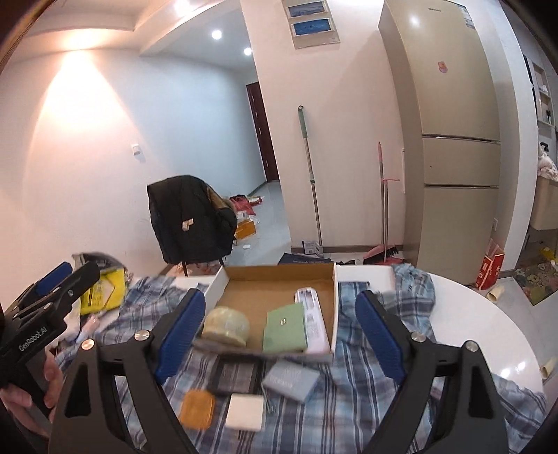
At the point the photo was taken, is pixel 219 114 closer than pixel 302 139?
No

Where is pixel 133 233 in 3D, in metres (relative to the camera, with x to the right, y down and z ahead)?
(-1.330, -0.002, 1.650)

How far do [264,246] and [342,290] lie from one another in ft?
5.91

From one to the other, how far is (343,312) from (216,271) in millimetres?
1608

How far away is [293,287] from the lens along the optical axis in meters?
0.41

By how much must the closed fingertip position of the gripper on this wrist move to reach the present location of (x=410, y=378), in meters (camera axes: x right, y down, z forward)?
(0.042, 0.011, -0.081)

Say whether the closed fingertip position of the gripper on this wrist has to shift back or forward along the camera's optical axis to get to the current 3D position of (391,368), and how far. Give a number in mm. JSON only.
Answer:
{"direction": "back", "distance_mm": 65}

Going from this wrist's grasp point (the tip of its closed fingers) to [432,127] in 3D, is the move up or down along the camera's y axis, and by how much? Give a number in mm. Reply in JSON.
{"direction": "up", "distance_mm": 534}

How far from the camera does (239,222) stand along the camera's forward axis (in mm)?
2330

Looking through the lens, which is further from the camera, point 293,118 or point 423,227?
point 293,118

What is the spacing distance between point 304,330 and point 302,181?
1.39 m

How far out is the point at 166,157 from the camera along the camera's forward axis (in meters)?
2.02

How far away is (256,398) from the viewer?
0.695ft

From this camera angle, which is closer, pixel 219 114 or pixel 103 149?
pixel 103 149

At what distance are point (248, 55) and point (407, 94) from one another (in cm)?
303.7

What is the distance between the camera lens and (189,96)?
225.5 cm

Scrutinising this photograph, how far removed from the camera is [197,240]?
1.44 meters

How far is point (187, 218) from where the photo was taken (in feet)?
4.65

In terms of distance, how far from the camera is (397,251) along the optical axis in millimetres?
1434

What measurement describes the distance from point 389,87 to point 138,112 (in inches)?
87.88

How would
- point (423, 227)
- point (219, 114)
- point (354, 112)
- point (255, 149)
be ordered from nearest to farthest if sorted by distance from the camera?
point (423, 227) → point (354, 112) → point (219, 114) → point (255, 149)

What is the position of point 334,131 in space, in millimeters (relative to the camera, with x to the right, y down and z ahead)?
(392, -701, 1329)

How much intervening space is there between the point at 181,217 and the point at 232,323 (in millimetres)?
1328

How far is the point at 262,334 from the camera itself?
0.33 m

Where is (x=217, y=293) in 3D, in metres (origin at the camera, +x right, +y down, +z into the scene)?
(-0.126, 0.125, 0.418)

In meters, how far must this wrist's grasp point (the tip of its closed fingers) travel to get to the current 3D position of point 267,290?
0.30

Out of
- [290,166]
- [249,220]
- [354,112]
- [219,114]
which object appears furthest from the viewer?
[219,114]
